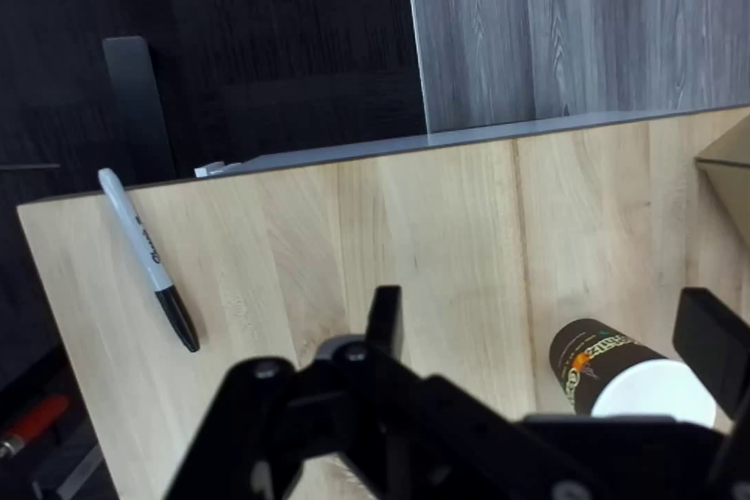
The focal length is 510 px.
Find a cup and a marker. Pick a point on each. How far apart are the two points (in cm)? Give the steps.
Cup: at (619, 379), depth ≈ 31.8 cm
Marker: at (132, 224), depth ≈ 33.9 cm
Difference in the image plane ≈ 33.2 cm
Depth difference = 33.9 - 31.8 = 2.1 cm
Straight-line distance = √(difference in the image plane² + depth difference²) = √(33.2² + 2.1²) = 33.3 cm
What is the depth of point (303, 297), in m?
0.381
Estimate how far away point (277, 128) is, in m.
1.179
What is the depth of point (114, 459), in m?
0.386
